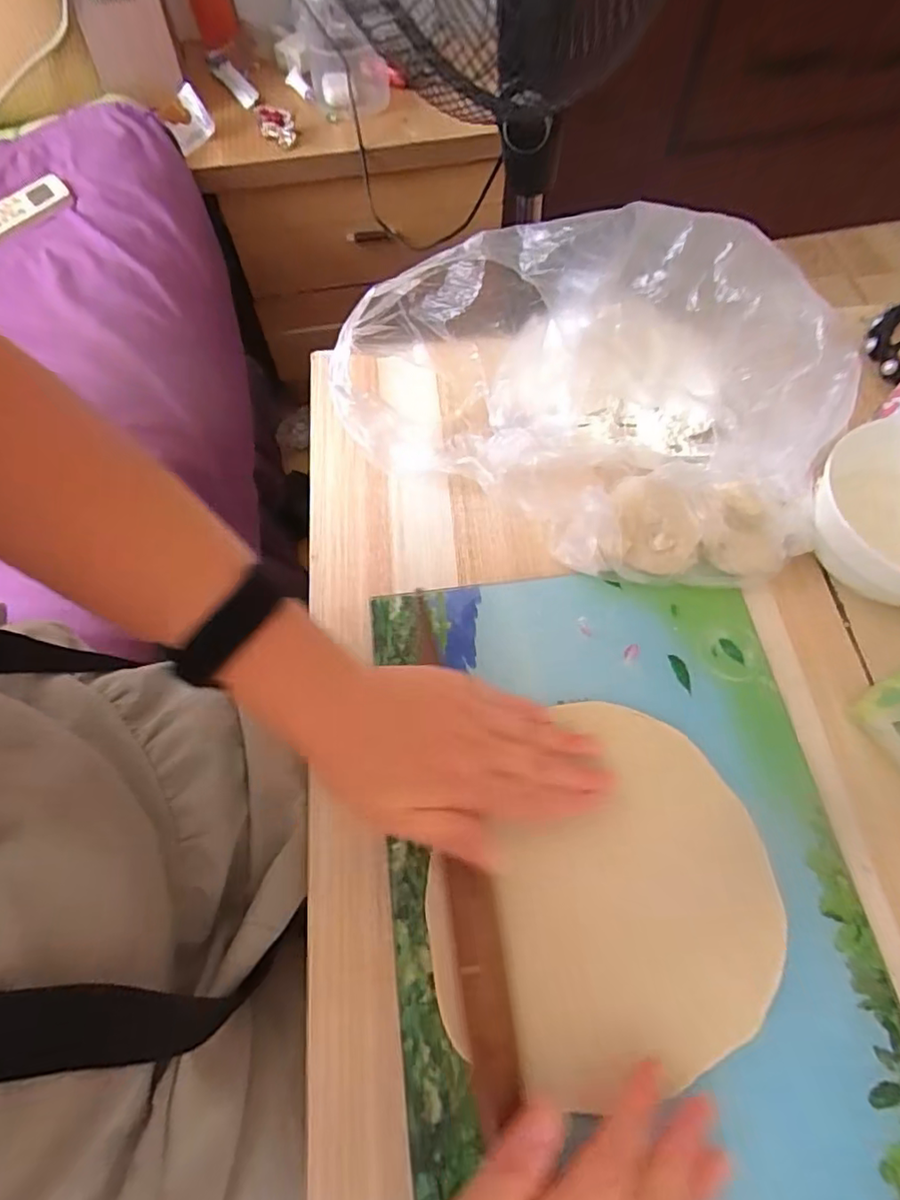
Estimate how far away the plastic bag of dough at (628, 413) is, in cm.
37.5
